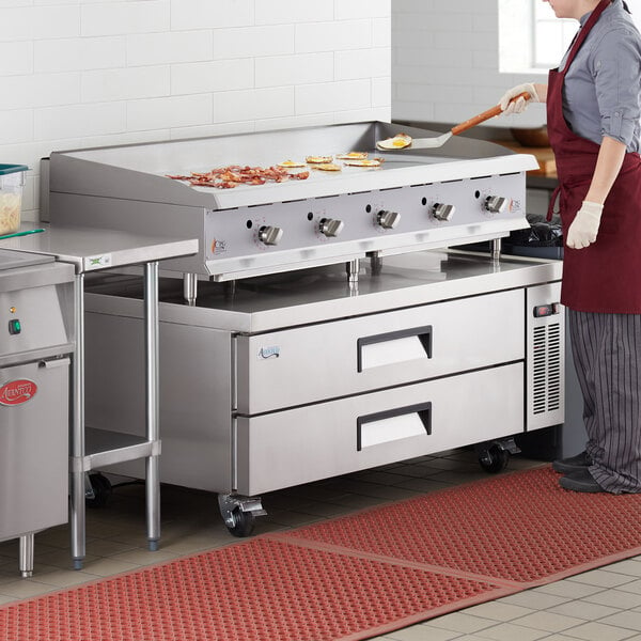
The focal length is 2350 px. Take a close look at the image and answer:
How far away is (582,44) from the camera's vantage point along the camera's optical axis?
748 cm

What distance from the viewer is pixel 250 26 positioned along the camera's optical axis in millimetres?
8457

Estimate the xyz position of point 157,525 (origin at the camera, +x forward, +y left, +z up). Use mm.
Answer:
(6797, 471, -591)

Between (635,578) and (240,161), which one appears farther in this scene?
(240,161)

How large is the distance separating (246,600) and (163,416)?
1131 mm

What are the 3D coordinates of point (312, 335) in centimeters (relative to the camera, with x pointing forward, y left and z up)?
(702, 2, -5)

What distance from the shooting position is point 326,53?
8869mm

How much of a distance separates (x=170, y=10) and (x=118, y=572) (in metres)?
2.33

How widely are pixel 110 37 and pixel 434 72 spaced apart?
6.95m

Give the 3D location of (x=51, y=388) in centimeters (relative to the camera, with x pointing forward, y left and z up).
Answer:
(623, 71, -18)

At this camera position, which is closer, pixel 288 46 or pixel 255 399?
pixel 255 399

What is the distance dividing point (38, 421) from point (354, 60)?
3237 mm

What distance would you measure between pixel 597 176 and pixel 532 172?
19.9ft

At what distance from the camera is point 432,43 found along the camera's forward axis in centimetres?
1453

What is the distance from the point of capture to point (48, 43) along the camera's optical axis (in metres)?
7.53

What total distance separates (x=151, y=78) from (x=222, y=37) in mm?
423

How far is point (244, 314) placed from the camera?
22.2 ft

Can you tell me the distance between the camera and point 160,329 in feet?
23.1

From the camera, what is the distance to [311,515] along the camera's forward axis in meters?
7.41

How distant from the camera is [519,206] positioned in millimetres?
8086
